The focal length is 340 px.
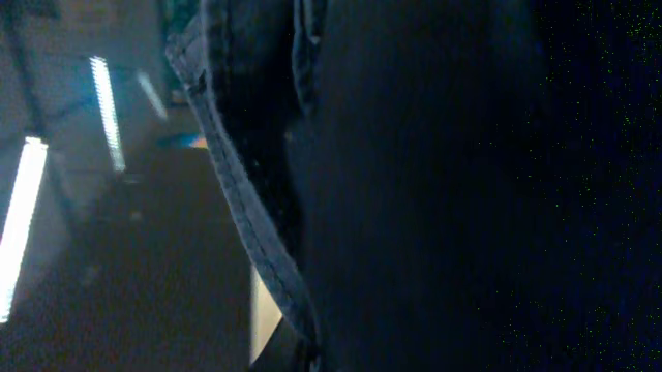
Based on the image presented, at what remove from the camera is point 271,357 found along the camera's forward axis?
59 mm
